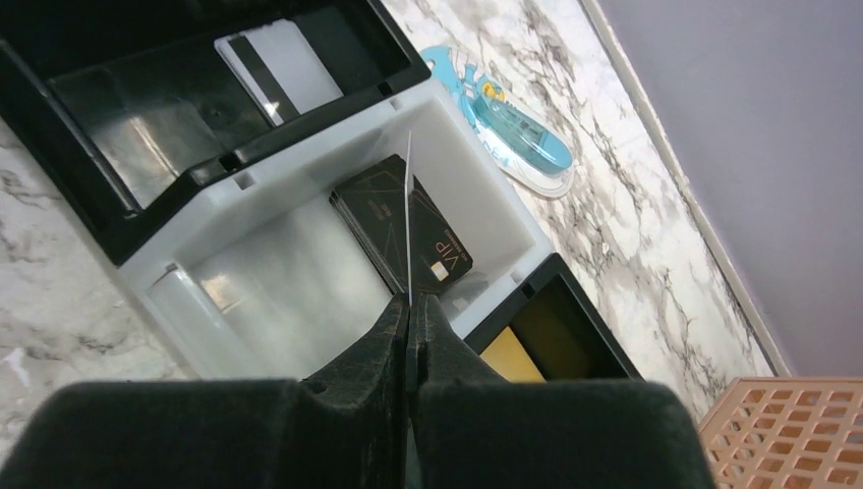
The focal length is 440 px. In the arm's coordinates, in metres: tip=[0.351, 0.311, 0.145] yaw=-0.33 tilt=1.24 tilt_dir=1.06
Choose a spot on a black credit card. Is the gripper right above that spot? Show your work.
Black credit card: pixel (366, 198)
Going straight down, the gripper lands at: (319, 340)
Gap right in the image ≈ 0.017 m
Gap up in the image ≈ 0.086 m
Image right, in the arm's axes = (cos(yaw), sin(yaw)) = (cos(-0.33), sin(-0.33)) = (0.946, -0.324)
Image up, in the arm's axes = (-sin(yaw), cos(yaw)) = (0.324, 0.946)
Move = gap right × image right + gap up × image up = 0.017 × (0.946, -0.324) + 0.086 × (0.324, 0.946) = (0.044, 0.076) m
Goal = tip + move = (0.351, 0.311) + (0.044, 0.076) = (0.395, 0.387) m
Distance to move = √(0.044² + 0.076²) = 0.088 m
Lined up (within 0.02 m)? 0.088 ≥ 0.02, so no
